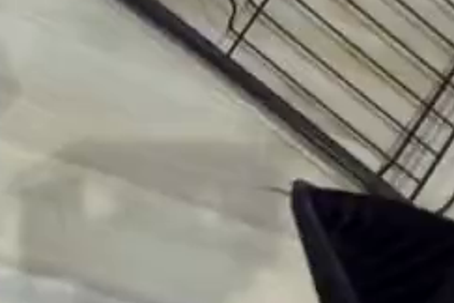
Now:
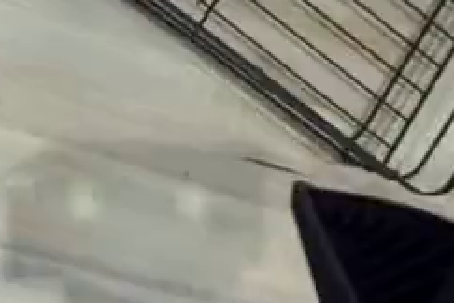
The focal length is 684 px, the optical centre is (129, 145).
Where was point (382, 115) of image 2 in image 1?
[411, 149]
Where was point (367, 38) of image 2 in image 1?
[398, 70]
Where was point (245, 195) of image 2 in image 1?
[261, 221]
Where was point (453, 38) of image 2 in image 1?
out of view
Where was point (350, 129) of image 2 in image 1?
[377, 163]
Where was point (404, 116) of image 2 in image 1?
[434, 151]
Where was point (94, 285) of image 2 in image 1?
out of view
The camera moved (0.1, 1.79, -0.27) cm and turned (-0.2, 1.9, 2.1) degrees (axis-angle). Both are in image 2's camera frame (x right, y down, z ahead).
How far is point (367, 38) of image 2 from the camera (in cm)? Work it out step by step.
Same point in image 1: (398, 70)
Lens distortion: small
Corrected for the turn = (398, 70) rotated by (0.2, -1.9, -2.1) degrees = (369, 59)
Disparity in y = 59 − 38 = 21 px
Pixels from centre = 59 − 145 = -86 px
Depth = (focal length × move down − pixels from centre × move ahead) ÷ disparity = (684 × 1.79 − (-86) × (-0.27)) ÷ 21 = (1224.36 − 23.22) ÷ 21 = 1201.14 ÷ 21 = 57.2 cm
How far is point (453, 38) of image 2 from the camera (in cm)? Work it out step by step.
Same point in image 1: out of view, so can't triangulate
Estimated depth ≈ 57.8 cm
